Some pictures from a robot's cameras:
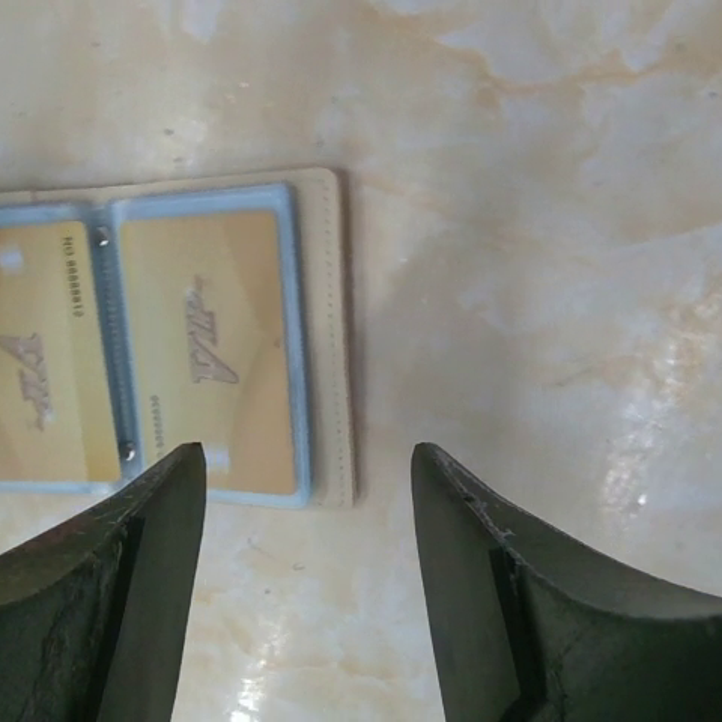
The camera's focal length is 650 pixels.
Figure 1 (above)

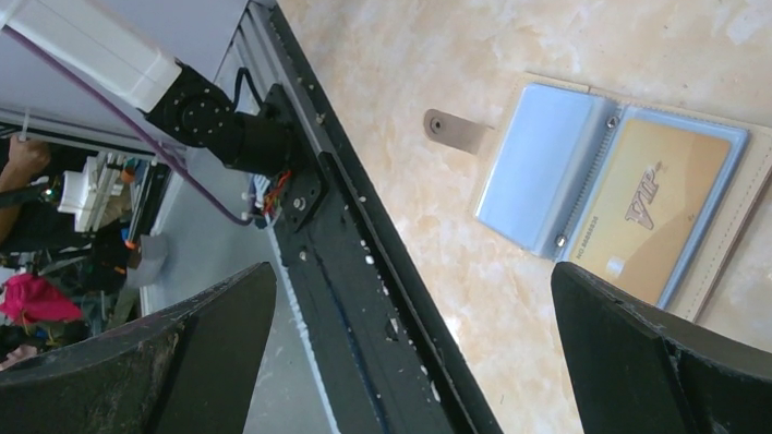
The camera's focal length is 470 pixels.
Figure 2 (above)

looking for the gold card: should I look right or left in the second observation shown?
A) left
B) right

B)

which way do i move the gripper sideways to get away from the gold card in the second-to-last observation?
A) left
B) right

B)

